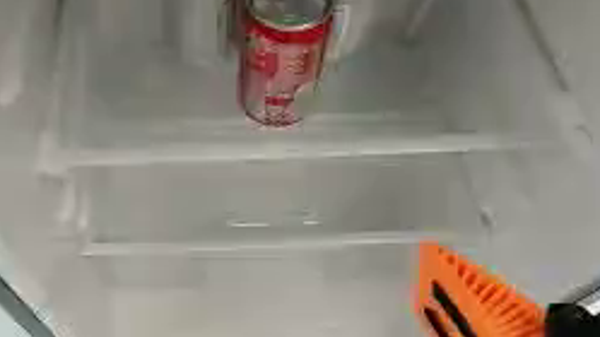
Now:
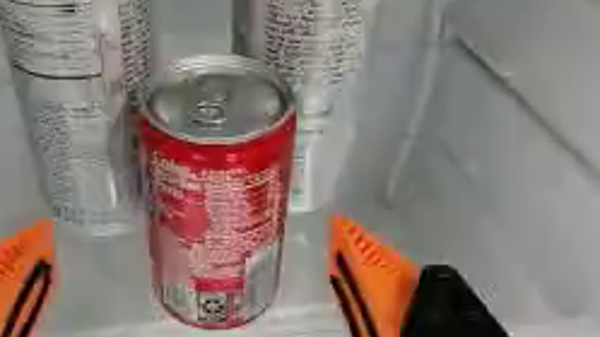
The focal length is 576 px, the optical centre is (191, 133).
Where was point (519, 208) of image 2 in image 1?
[493, 58]
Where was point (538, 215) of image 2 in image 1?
[502, 65]
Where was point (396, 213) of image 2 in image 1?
[416, 48]
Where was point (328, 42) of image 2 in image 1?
out of view
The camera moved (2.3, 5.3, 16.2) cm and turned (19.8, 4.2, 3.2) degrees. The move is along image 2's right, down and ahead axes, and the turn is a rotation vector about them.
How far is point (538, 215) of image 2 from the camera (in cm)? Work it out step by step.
Match in image 1: (502, 65)
Lens distortion: small
Corrected for the turn = (502, 65) rotated by (-19.8, -4.2, -3.2) degrees = (455, 249)
Parallax in x = 455 - 538 = -83 px
Pixels from centre = 455 - 191 = 264 px
Depth = (focal length * move right - pixels from centre * move ahead) / parallax = (576 * 2.3 - 264 * 16.2) / (-83) = (1324.8 - 4276.8) / (-83) = -2952 / (-83) = 35.6 cm
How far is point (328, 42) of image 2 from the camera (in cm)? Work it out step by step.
Match in image 1: out of view, so can't triangulate
Depth ≈ 23.1 cm
